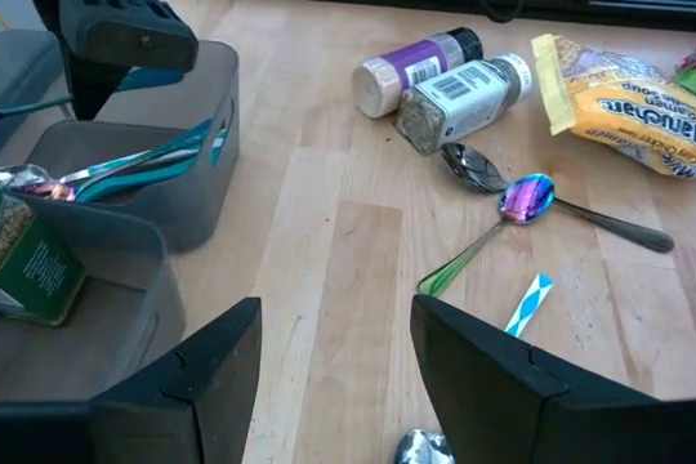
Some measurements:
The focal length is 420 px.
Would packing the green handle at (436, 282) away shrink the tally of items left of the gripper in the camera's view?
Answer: no
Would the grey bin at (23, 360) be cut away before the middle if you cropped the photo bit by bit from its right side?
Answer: no
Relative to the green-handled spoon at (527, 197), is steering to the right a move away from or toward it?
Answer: toward
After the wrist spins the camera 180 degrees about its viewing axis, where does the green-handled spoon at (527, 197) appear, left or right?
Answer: left
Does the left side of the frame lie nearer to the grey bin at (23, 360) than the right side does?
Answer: yes
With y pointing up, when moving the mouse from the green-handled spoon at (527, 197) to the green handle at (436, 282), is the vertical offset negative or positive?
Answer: negative
